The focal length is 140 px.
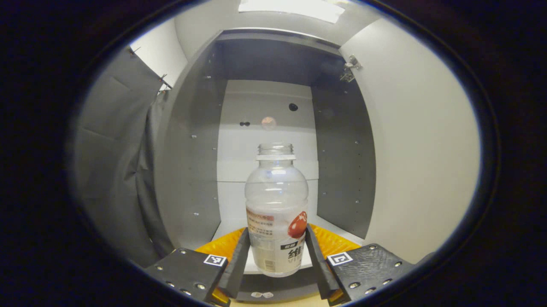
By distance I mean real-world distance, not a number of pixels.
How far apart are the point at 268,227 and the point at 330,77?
525 millimetres

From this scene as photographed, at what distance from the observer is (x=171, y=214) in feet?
0.440

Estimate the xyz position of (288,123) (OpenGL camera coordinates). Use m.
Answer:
(0.061, 0.142, -0.526)

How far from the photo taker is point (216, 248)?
0.077 m

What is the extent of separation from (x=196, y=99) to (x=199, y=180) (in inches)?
7.95

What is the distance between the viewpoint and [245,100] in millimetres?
515

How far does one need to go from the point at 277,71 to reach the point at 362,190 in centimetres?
55.0

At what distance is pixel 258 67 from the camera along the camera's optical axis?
1.368 ft

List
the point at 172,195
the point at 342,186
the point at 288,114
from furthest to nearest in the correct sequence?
1. the point at 288,114
2. the point at 342,186
3. the point at 172,195

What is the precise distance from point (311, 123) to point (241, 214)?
49.0 centimetres

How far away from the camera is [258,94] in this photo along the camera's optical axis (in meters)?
0.529

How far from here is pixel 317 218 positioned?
45.3cm

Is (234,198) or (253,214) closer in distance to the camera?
(253,214)

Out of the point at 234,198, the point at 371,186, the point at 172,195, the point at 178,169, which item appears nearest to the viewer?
the point at 172,195

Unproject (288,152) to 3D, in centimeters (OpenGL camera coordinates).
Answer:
(1.3, 0.3, -11.0)

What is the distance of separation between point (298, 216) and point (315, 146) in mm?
464

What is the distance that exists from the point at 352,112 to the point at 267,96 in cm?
36.3

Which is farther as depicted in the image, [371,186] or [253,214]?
[371,186]

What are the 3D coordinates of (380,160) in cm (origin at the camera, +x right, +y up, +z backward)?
(21.8, -1.3, -21.4)

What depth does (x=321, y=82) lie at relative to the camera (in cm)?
46.0

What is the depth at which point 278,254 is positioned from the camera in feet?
0.291

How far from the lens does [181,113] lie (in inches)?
6.95

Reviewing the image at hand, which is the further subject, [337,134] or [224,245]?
[337,134]
